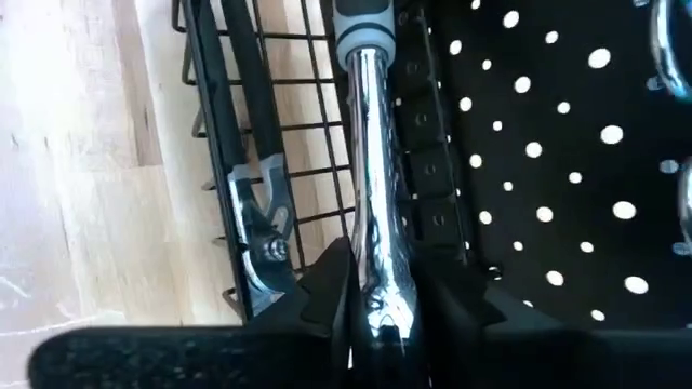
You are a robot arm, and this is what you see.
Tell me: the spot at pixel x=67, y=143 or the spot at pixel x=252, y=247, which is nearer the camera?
the spot at pixel x=252, y=247

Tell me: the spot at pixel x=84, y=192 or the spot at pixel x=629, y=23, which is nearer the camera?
the spot at pixel x=629, y=23

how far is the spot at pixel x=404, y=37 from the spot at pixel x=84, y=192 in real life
roughly 17.2 centimetres

